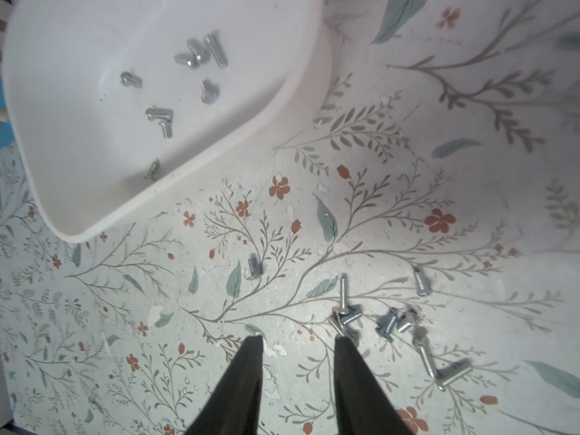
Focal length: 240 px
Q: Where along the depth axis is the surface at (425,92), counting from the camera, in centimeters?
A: Roughly 13.6 cm.
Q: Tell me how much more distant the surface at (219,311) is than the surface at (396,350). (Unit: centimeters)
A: The surface at (219,311) is farther by 6.0 cm.
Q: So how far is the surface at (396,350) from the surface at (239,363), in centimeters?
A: 12.3 cm
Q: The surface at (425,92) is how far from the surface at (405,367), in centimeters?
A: The distance is about 15.9 cm.
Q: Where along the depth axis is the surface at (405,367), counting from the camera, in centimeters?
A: That's 15.8 cm.
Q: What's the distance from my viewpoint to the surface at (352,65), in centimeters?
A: I'd estimate 15.0 cm.
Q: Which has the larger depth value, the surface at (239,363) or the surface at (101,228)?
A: The surface at (101,228) is the more distant one.
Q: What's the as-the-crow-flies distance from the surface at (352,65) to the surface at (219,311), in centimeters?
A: Close to 20.7 cm.
